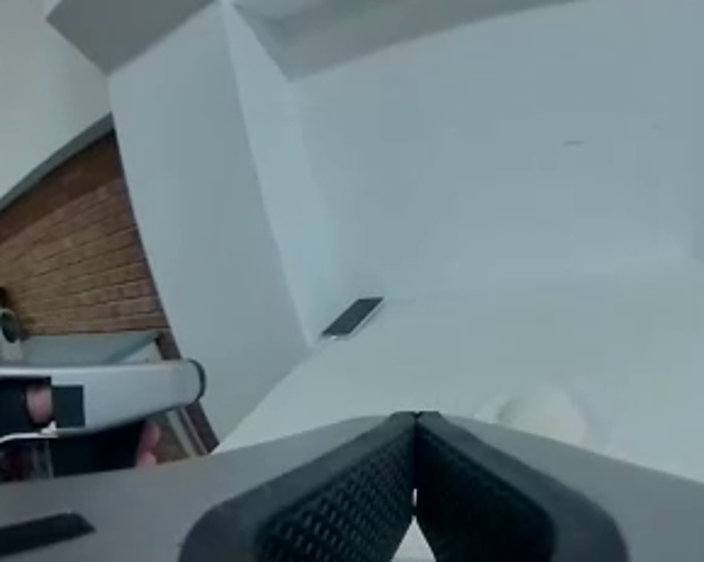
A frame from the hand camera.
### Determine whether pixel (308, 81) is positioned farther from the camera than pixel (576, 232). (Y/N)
Y

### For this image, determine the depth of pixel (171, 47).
64.3 cm, roughly.

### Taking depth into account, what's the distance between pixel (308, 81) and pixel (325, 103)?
Roughly 6.6 cm in a straight line.

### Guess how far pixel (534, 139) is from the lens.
It's 61.9 cm away.

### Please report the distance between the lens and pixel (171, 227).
It's about 78.3 cm away.

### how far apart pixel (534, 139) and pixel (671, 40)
It comes to 35.5 cm.

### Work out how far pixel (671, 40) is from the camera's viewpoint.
That's 44.3 cm.

